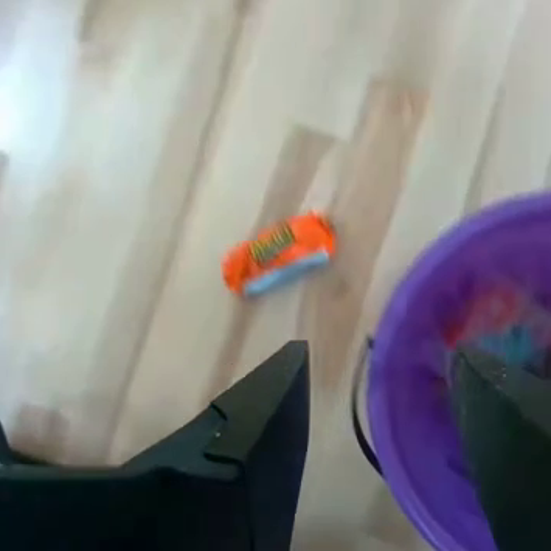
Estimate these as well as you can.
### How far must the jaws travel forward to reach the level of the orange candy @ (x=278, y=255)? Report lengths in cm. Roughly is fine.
22 centimeters.

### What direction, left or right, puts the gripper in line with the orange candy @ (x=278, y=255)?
Left.

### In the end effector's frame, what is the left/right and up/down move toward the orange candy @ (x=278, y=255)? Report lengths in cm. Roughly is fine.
Left 5 centimeters, down 5 centimeters.

